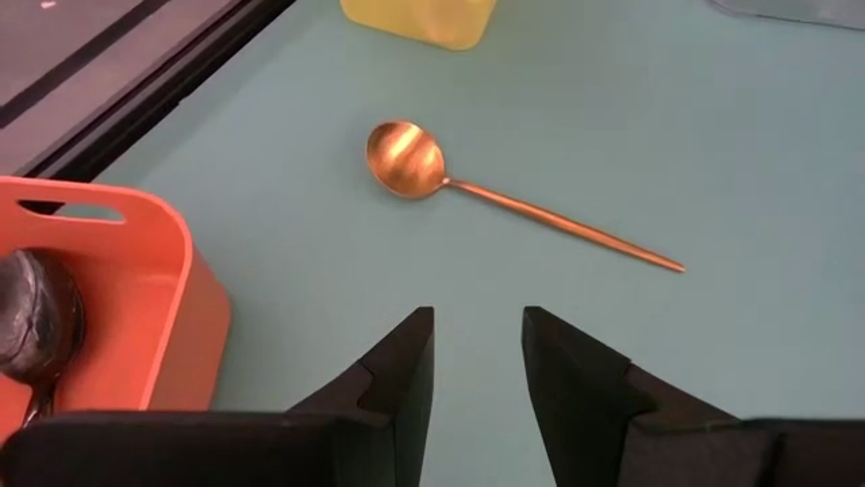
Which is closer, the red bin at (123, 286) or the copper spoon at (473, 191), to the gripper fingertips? It would be the copper spoon.
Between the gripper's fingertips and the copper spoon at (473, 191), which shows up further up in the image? In the image, the copper spoon at (473, 191) appears further up.
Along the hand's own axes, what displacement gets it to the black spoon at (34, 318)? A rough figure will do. Move 20 cm left, 5 cm down and 9 cm forward.
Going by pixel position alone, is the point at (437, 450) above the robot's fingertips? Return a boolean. False.
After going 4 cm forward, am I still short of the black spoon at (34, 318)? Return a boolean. True
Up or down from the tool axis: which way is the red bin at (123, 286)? To aim directly at the red bin at (123, 286), the end effector must shift, in its own frame, down.
